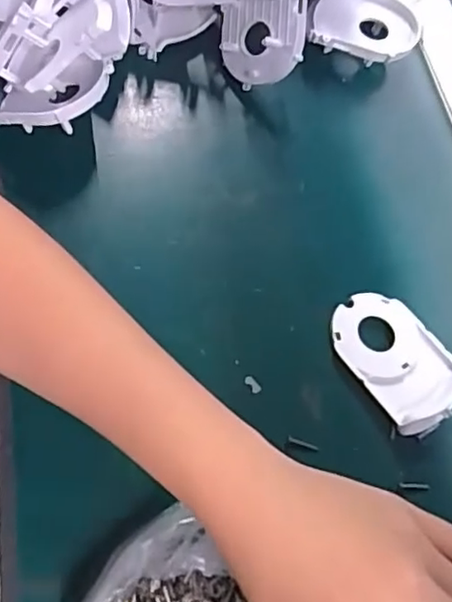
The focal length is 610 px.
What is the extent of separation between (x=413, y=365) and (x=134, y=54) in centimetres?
29.1

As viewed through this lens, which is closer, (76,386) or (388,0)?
(76,386)

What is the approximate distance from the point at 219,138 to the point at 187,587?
286 millimetres

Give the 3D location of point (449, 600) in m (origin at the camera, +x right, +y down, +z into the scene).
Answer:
(0.084, 0.114, 0.272)

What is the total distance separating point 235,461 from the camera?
0.282m

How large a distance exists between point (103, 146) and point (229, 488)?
0.824 feet

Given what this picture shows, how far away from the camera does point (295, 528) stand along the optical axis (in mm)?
267

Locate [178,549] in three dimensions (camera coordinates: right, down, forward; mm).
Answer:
(-27, 122, 322)

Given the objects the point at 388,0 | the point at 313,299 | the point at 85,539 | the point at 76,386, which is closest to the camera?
the point at 76,386

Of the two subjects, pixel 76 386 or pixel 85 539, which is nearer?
pixel 76 386

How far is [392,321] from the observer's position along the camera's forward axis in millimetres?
409

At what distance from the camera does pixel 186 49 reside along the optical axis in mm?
449

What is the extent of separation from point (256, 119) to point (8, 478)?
29.6 cm

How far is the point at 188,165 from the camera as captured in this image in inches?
16.84

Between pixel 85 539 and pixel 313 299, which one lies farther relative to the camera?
pixel 313 299

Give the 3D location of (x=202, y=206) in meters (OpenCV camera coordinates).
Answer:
(-0.018, -0.068, 0.420)

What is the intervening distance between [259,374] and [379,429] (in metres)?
0.076

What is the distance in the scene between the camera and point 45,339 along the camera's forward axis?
28.3cm

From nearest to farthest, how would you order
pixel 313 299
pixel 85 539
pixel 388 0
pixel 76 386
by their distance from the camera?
pixel 76 386 → pixel 85 539 → pixel 313 299 → pixel 388 0

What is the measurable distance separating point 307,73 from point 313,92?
16 mm

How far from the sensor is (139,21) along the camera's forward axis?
43.5 cm

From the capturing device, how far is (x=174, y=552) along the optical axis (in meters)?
0.322

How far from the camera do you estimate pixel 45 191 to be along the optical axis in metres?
0.399
